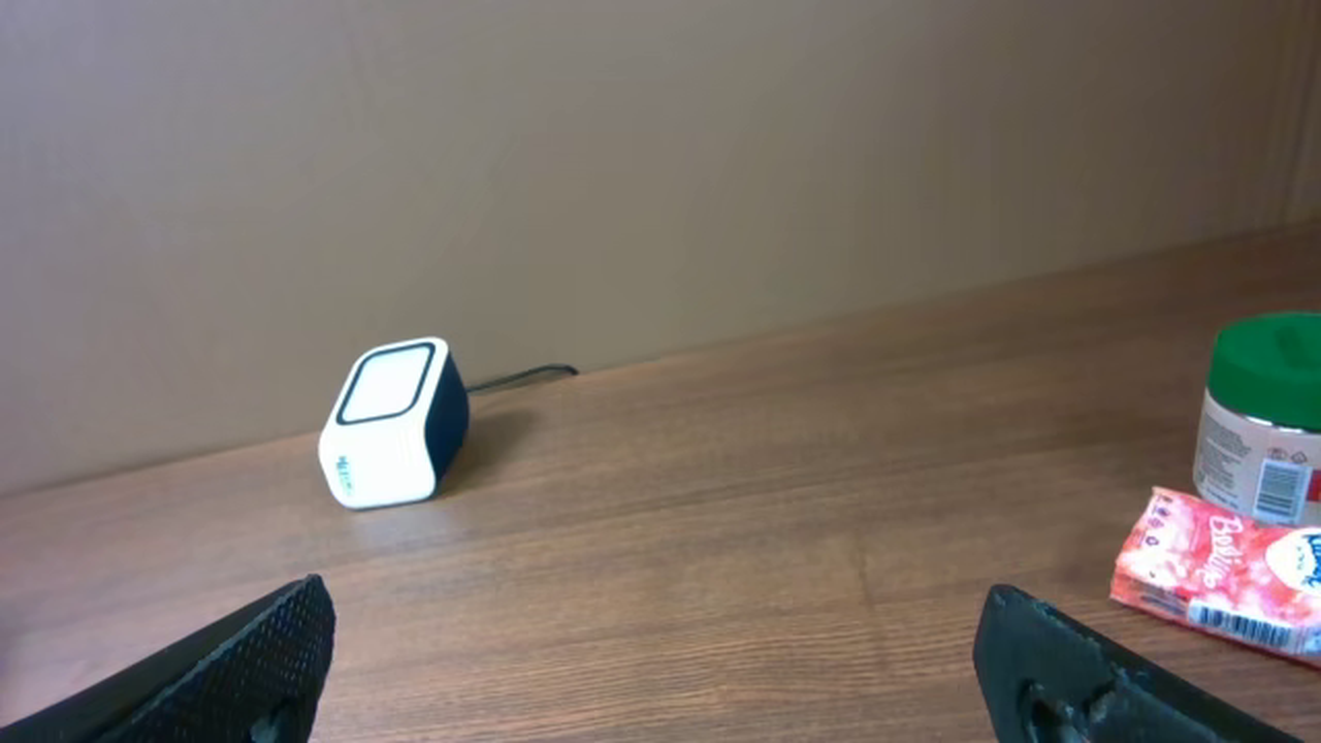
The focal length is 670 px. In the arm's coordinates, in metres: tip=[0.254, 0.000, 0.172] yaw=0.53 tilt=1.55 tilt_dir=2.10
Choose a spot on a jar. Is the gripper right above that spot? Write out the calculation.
Jar: pixel (1260, 436)
Where the gripper would land: below the image
Offset right in the image ≈ 0.230 m
Offset up in the image ≈ 0.170 m
Image right, in the arm's axes = (cos(yaw), sin(yaw)) = (cos(0.53), sin(0.53)) = (0.863, 0.506)
Image up, in the arm's axes = (-sin(yaw), cos(yaw)) = (-0.506, 0.863)
Move = offset right × image right + offset up × image up = 0.230 × (0.863, 0.506) + 0.170 × (-0.506, 0.863) = (0.112, 0.263) m
Target = tip + move = (0.254, 0.000) + (0.112, 0.263) = (0.366, 0.263) m
Distance to move = √(0.112² + 0.263²) = 0.286 m
Lined up (within 0.02 m)? 0.286 ≥ 0.02, so no
